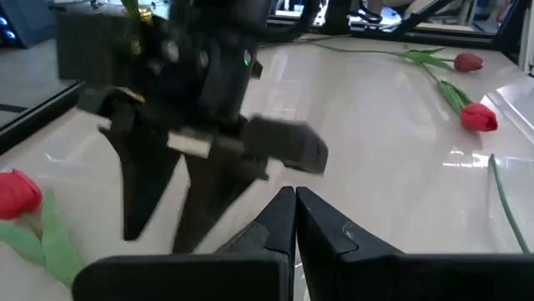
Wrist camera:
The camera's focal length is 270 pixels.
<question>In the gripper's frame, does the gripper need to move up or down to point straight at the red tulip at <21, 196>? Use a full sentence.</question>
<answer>For pointing at the red tulip at <21, 196>, the required vertical shift in the gripper's own frame is down.</answer>
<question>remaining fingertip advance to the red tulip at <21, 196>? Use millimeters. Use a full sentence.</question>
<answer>Along the tool axis, the red tulip at <21, 196> sits beyond the tool tip by 109 millimeters.</answer>
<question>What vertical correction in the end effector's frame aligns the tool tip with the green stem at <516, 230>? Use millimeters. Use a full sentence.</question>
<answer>For the arm to point straight at the green stem at <516, 230>, its up/down shift in the gripper frame is 98 millimeters down.</answer>
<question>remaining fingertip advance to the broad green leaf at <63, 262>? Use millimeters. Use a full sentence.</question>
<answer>Along the tool axis, the broad green leaf at <63, 262> sits beyond the tool tip by 69 millimeters.</answer>
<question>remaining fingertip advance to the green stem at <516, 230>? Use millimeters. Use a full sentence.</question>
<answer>Along the tool axis, the green stem at <516, 230> sits beyond the tool tip by 115 millimeters.</answer>
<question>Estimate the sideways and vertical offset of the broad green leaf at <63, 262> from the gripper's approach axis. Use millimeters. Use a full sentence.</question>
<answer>The alignment correction needed for the broad green leaf at <63, 262> in the gripper's own frame is 171 millimeters to the left and 96 millimeters down.</answer>
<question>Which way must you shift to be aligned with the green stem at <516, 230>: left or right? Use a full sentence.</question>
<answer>In this image, the green stem at <516, 230> sits on the gripper's right.</answer>
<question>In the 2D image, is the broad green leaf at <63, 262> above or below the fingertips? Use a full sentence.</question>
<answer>In the 2D image, the broad green leaf at <63, 262> is below the fingertips.</answer>
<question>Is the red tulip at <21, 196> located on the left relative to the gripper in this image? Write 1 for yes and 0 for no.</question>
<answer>1</answer>
